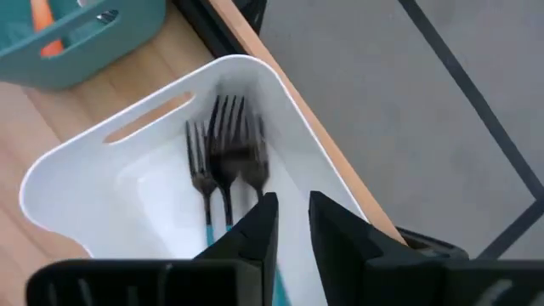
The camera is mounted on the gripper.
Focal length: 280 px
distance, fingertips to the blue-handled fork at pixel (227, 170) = 11.0 cm
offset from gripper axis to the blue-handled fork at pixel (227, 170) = left 4.3 cm and down 3.0 cm
